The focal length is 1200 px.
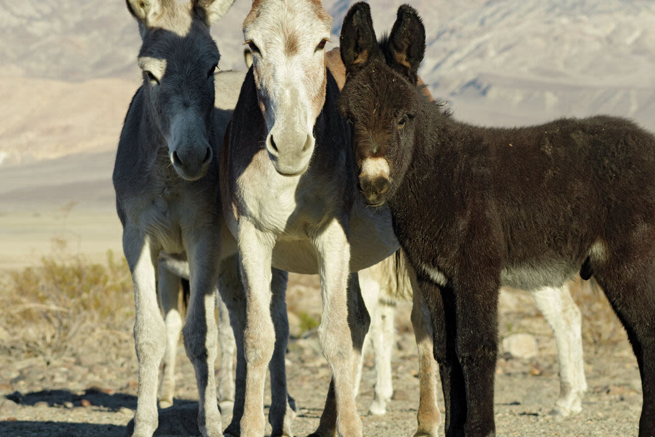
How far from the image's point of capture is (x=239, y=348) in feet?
33.3

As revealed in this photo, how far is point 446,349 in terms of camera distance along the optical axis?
26.0ft

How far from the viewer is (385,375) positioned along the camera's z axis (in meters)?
13.2

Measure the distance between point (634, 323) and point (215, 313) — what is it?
3557 mm

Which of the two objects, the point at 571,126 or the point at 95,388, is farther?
the point at 95,388

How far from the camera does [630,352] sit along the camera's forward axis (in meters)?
19.3

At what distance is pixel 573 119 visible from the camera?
8725 mm

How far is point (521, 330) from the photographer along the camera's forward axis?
2159cm

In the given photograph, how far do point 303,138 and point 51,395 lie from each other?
8329 mm

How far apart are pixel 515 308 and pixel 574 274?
1902 cm

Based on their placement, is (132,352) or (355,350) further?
(132,352)

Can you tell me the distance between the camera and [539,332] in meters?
21.8

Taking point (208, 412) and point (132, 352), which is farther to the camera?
point (132, 352)

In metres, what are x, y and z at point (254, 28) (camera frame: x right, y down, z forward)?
(-0.46, -1.20, 7.59)

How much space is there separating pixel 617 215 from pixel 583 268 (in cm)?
48

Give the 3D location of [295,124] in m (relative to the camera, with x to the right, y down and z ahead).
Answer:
(-0.20, -0.57, 7.30)

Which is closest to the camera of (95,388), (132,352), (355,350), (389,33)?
(389,33)

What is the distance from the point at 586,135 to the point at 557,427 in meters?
3.79

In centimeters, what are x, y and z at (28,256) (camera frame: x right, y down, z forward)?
(-1390, 172, 5740)

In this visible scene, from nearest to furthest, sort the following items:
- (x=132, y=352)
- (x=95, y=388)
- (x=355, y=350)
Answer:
(x=355, y=350) → (x=95, y=388) → (x=132, y=352)

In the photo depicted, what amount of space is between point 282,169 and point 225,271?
243 centimetres

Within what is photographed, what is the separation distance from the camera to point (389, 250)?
8.60 metres

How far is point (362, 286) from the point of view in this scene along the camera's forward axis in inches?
376
